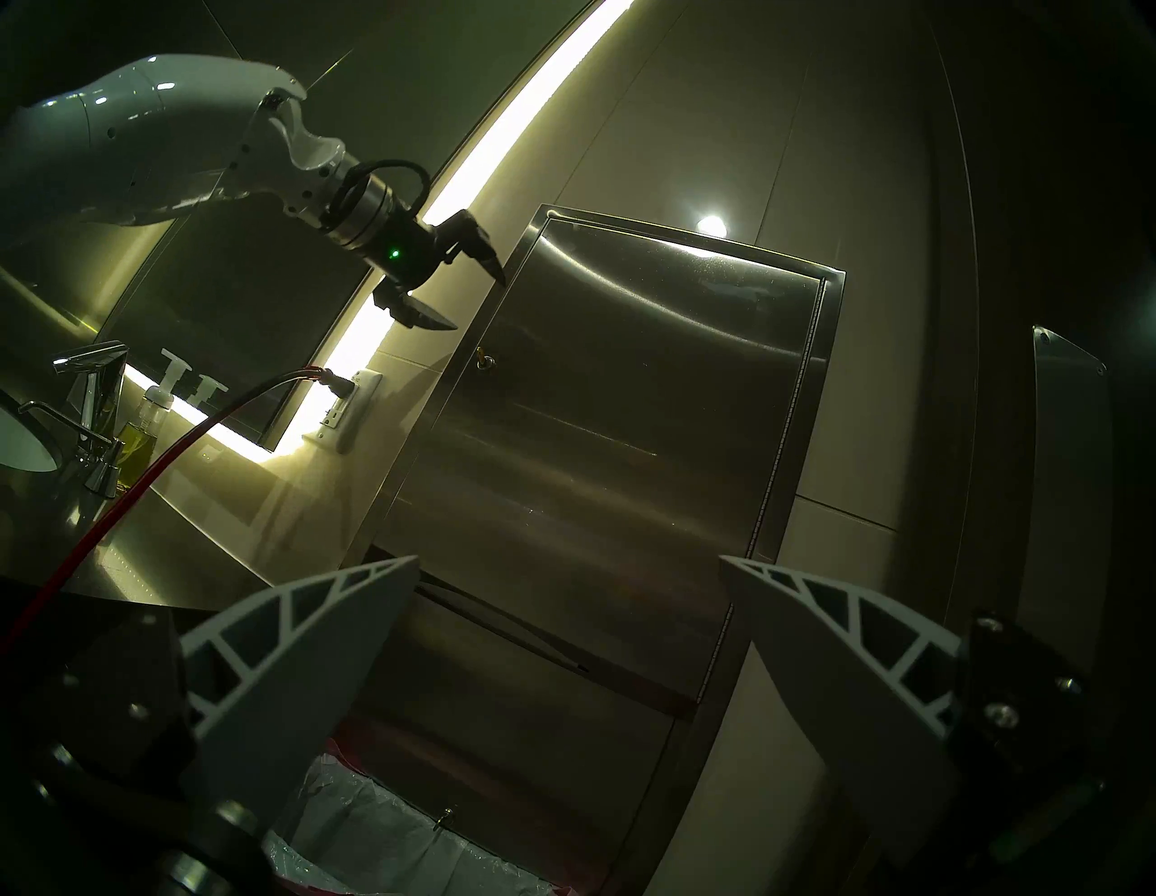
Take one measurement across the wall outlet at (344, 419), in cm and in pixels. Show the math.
Actual span ≈ 12.2 cm
Opposite edges: (322, 447), (381, 374)
Span in pixels = √((381 − 322)² + (447 − 374)²) = 94 px
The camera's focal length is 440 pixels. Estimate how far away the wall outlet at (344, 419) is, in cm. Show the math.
Distance = focal length × actual span / span in pixels = 440 × 12.2 / 94 = 57.1 cm
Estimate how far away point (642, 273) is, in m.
0.564
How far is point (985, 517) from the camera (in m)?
0.348
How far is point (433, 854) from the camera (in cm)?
42.1
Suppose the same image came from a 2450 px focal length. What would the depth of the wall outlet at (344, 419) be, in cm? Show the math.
Distance = focal length × actual span / span in pixels = 2450 × 12.2 / 94 = 318.0 cm
